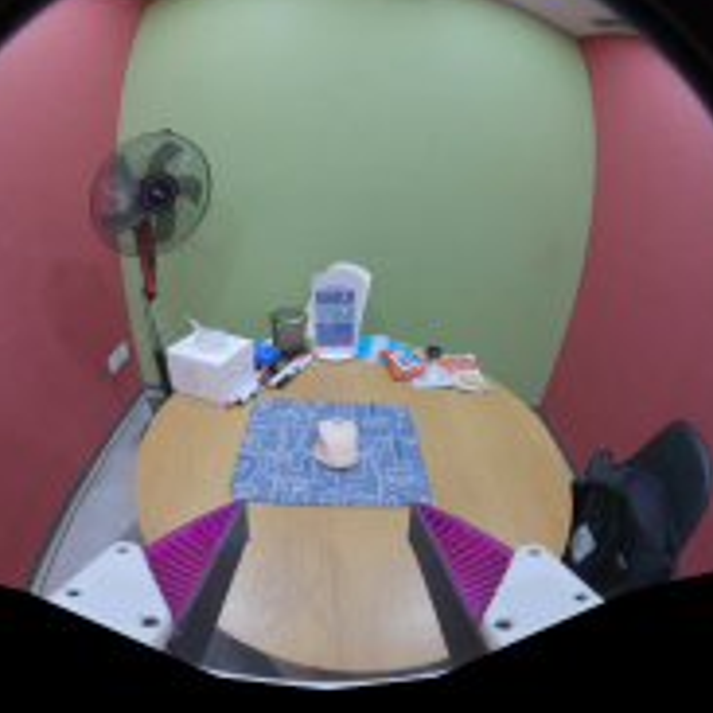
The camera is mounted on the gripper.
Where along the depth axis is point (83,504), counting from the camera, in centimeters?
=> The depth is 101.4 cm.
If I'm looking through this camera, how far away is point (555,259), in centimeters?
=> Somewhere near 151.3 cm.
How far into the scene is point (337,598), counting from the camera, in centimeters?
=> Estimated at 31.8 cm.
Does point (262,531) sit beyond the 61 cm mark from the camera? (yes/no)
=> No.
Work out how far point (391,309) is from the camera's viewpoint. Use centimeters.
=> Roughly 162.2 cm from the viewpoint.
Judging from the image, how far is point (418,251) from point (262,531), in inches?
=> My estimate is 54.0 in.
